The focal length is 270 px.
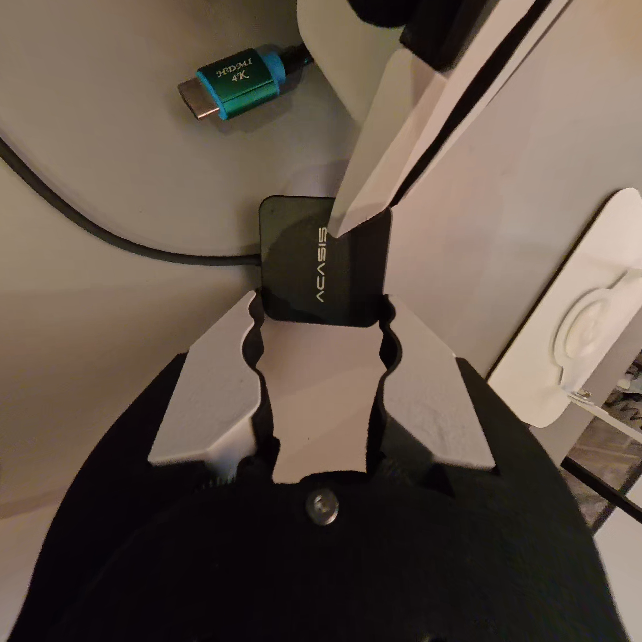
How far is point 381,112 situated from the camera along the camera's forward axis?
0.075m

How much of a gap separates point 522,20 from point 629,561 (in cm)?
486.4

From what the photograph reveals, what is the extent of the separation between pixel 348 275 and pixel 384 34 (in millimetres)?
83

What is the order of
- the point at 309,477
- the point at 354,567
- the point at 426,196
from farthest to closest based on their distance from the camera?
the point at 309,477
the point at 426,196
the point at 354,567

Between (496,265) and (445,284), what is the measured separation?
50 mm

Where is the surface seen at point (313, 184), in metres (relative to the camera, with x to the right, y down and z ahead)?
(-0.004, -0.073, 0.144)

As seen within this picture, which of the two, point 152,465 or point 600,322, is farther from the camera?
point 600,322

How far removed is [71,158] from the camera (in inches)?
4.24

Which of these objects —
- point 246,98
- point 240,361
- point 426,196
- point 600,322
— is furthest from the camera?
point 600,322

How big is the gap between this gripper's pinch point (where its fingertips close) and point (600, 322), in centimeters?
30.9

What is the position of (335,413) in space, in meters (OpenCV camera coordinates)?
(0.011, 0.070, 0.204)

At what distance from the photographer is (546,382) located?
290mm

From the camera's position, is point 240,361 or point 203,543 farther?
point 240,361

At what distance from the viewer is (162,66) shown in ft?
0.354

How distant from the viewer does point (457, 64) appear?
6.2cm

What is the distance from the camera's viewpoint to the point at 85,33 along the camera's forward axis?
3.86 inches

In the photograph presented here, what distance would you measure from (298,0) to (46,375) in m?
0.182

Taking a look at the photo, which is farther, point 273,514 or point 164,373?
point 164,373

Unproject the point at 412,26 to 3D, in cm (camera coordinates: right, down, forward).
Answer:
(2.1, -6.7, 6.1)

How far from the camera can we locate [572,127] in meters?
0.191

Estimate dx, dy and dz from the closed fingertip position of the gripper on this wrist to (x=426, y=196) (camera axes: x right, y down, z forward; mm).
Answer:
(66, -64, 17)

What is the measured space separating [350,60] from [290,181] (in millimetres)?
64

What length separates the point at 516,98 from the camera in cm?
16.8

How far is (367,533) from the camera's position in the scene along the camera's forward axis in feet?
0.151

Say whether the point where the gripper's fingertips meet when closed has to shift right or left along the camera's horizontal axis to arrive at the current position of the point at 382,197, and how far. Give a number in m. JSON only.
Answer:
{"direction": "right", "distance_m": 0.022}

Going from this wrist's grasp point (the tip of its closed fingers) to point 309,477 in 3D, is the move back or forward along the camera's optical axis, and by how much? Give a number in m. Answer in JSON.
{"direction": "forward", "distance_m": 0.060}

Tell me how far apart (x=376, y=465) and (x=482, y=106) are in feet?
0.787
